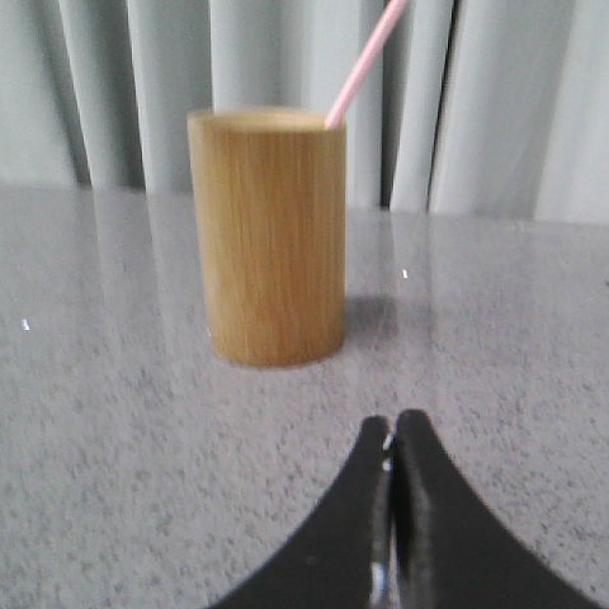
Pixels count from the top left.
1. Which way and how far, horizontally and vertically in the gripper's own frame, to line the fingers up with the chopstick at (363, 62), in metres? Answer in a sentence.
The sideways and vertical offset from the gripper's axis to the chopstick at (363, 62) is 0.021m left and 0.067m up.
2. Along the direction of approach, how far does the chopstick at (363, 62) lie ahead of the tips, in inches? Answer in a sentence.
To be level with the chopstick at (363, 62), the gripper must still advance 10.1in.
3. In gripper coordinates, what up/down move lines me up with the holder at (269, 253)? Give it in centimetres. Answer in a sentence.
In gripper coordinates, the vertical correction needed to align with the holder at (269, 253) is 2.4cm down.
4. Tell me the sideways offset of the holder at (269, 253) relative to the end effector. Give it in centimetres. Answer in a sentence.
The arm's lateral step to align the jaws with the holder at (269, 253) is 6.8cm left.
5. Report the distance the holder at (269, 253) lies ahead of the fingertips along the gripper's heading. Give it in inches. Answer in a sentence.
For the fingertips to be even with the holder at (269, 253), the arm must advance 8.2in.
